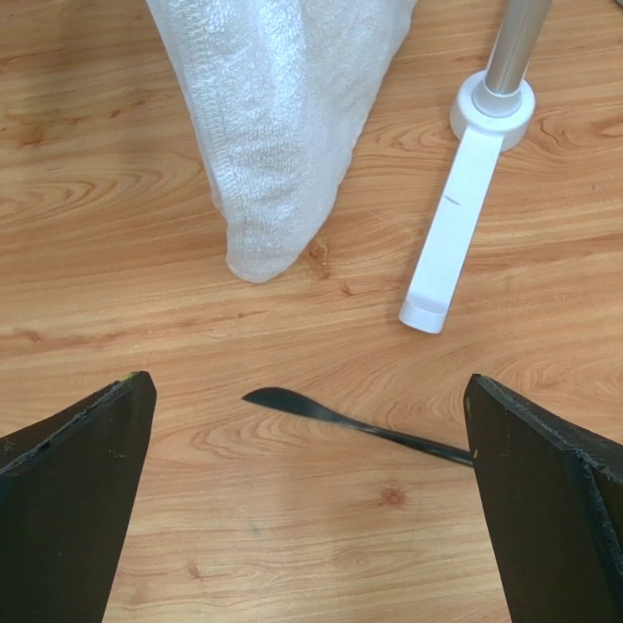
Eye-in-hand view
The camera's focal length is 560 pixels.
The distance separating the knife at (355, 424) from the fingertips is 22.9 centimetres.
